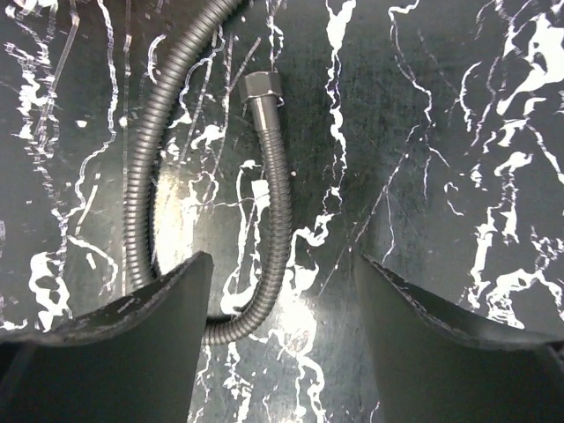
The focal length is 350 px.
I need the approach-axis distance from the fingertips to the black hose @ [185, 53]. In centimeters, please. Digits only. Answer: 12.2
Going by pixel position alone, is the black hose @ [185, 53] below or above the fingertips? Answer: above
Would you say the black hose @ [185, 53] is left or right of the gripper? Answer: left
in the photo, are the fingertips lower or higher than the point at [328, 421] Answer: higher
